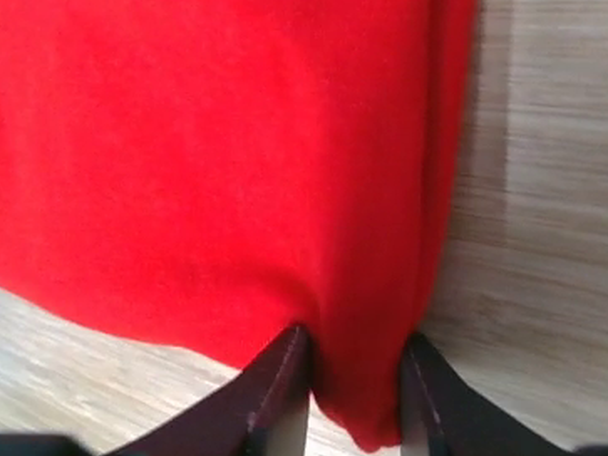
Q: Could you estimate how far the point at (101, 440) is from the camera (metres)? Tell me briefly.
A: In this image, the depth of the point at (101, 440) is roughly 0.266 metres.
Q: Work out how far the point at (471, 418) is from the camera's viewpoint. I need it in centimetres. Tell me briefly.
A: From where the picture was taken, the point at (471, 418) is about 8.9 centimetres away.
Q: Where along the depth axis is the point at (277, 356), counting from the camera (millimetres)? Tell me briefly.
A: The point at (277, 356) has a depth from the camera of 121 millimetres.
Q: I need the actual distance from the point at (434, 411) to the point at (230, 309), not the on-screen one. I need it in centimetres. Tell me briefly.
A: The Euclidean distance from the point at (434, 411) to the point at (230, 309) measures 8.6 centimetres.
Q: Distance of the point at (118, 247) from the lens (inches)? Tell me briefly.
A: The z-distance from the camera to the point at (118, 247) is 7.4 inches.
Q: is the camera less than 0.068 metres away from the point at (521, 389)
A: no
